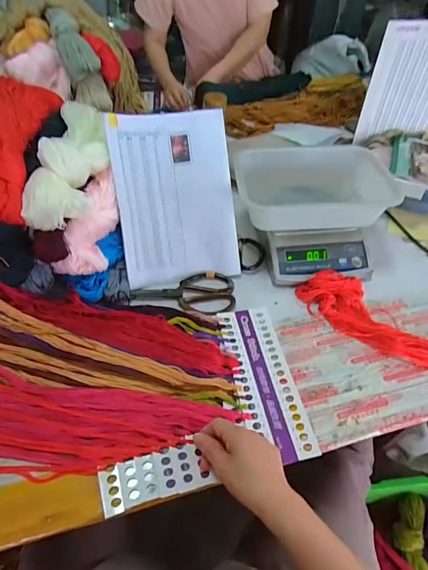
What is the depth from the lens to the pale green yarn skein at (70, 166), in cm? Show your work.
Edge pixels: (83, 104), (45, 231)
Real size parallel to the image plane ~ 22.2 cm
Apparent size = sqrt((83 - 45)**2 + (231 - 104)**2) = 133 px
Focal length ~ 360 px
Depth = focal length * real size / apparent size = 360 * 22.2 / 133 = 60.1 cm
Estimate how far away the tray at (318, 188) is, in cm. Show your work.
Edge pixels: (238, 191), (400, 185)
Real size parallel to the image plane ~ 31.8 cm
Apparent size = sqrt((400 - 238)**2 + (191 - 185)**2) = 162 px
Depth = focal length * real size / apparent size = 360 * 31.8 / 162 = 70.7 cm
